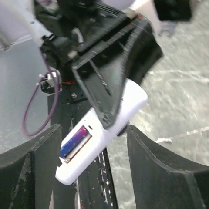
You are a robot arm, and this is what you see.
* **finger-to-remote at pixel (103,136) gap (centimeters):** 6
